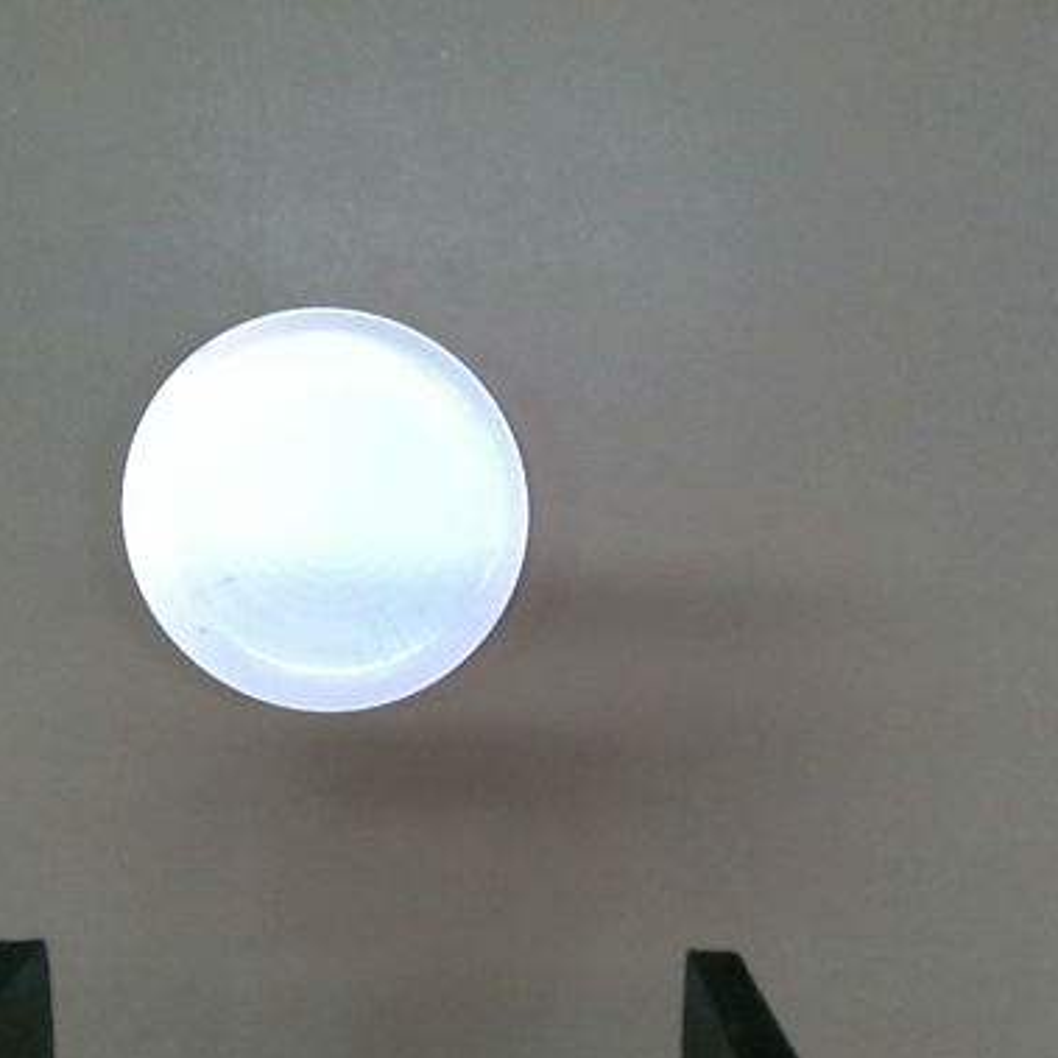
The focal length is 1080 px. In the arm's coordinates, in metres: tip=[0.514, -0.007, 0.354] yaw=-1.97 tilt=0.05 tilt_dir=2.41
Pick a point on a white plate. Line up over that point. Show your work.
White plate: at (325, 509)
Where the gripper would land: (428, 591)
Error right in the picture: about -0.047 m
Error up in the picture: about 0.040 m
Picture right, in the arm's axes = (cos(yaw), sin(yaw)) = (cos(-1.97), sin(-1.97)) = (-0.389, -0.921)
Picture up, in the arm's axes = (-sin(yaw), cos(yaw)) = (0.921, -0.389)
Move = error right * picture right + error up * picture up = -0.047 * (-0.389, -0.921) + 0.040 * (0.921, -0.389) = (0.055, 0.028) m
New position = tip + move = (0.514, -0.007) + (0.055, 0.028) = (0.569, 0.021) m
Distance to move = sqrt(0.055^2 + 0.028^2) = 0.062 m
Lined up to begin with (within 0.02 m)? 0.062 >= 0.02, so no
